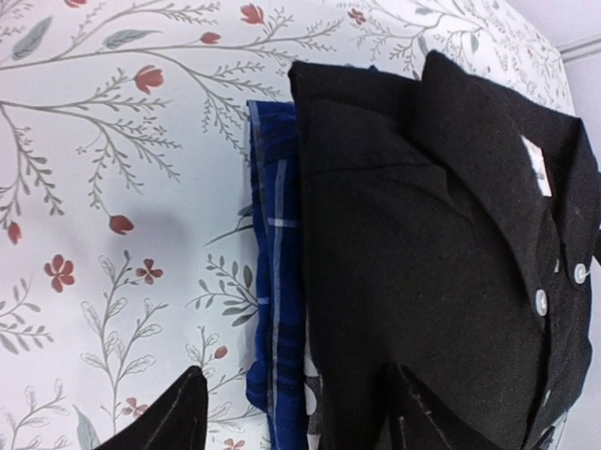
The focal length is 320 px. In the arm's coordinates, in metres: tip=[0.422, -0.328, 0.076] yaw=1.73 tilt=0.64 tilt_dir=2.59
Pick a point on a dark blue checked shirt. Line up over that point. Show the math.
Dark blue checked shirt: at (276, 377)
Spot straight below the gripper: (238, 324)
Offset right in the image ~ 0.011 m
Offset up in the image ~ -0.021 m
Image right, in the arm's axes = (cos(yaw), sin(yaw)) = (cos(1.73), sin(1.73)) = (-0.159, 0.987)
Image up, in the arm's axes = (-sin(yaw), cos(yaw)) = (-0.987, -0.159)
Move = offset right * image right + offset up * image up = 0.011 * (-0.159, 0.987) + (-0.021) * (-0.987, -0.159) = (0.019, 0.014) m
Target = tip + move = (0.422, -0.328) + (0.019, 0.014) = (0.441, -0.314) m
Length of the move = sqrt(0.019**2 + 0.014**2) = 0.024 m
Already lined up (within 0.02 m)? 0.024 >= 0.02, so no
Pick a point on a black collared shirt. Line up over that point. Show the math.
Black collared shirt: at (447, 271)
Spot straight below the gripper: (238, 324)
Offset right in the image ~ 0.043 m
Offset up in the image ~ 0.035 m
Image right, in the arm's axes = (cos(yaw), sin(yaw)) = (cos(1.73), sin(1.73)) = (-0.159, 0.987)
Image up, in the arm's axes = (-sin(yaw), cos(yaw)) = (-0.987, -0.159)
Move = offset right * image right + offset up * image up = 0.043 * (-0.159, 0.987) + 0.035 * (-0.987, -0.159) = (-0.041, 0.037) m
Target = tip + move = (0.422, -0.328) + (-0.041, 0.037) = (0.381, -0.291) m
Length of the move = sqrt((-0.041)**2 + 0.037**2) = 0.055 m
Already lined up (within 0.02 m)? 0.055 >= 0.02, so no
